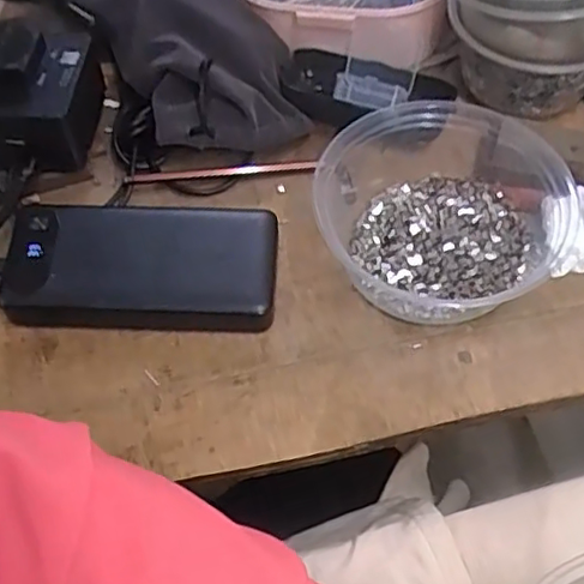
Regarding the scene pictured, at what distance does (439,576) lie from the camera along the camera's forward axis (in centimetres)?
36.0

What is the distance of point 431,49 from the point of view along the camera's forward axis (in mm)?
517

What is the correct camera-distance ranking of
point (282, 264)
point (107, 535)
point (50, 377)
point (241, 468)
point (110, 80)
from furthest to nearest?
point (110, 80)
point (282, 264)
point (50, 377)
point (241, 468)
point (107, 535)

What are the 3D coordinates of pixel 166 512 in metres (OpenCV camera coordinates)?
(-0.045, 0.079, 0.249)

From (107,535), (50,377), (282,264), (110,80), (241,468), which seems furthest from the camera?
(110,80)

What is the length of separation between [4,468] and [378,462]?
343 mm

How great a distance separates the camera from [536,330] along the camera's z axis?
411mm

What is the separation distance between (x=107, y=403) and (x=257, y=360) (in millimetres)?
86

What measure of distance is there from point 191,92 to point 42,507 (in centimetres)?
30.9

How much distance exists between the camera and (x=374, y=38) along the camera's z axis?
49.2 cm

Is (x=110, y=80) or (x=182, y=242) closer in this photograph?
(x=182, y=242)

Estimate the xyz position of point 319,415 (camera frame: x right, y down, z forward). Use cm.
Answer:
(1.5, 6.6, 38.1)

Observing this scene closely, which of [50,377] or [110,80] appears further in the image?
[110,80]

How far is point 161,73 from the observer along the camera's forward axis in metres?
0.469

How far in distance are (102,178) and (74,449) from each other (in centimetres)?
27.1

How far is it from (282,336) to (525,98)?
22.2 centimetres

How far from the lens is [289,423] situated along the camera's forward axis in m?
0.378

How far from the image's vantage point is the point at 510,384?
38.8 centimetres

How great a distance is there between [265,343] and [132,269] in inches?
3.42

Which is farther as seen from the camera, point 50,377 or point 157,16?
point 157,16

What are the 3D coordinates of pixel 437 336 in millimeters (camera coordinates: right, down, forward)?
(81, 26, 409)

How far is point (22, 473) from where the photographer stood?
0.220 metres

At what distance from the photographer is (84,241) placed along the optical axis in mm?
420
